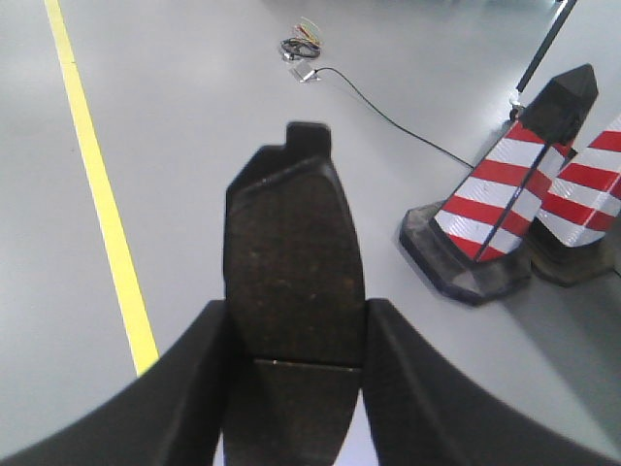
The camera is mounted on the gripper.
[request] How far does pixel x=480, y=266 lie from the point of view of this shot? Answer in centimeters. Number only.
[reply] 147.5
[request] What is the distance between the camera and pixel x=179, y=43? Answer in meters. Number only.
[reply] 2.196
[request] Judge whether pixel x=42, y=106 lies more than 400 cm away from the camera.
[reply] Nope.
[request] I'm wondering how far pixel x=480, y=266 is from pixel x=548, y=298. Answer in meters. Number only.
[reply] 0.275
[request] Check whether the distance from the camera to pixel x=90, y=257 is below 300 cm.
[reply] Yep.
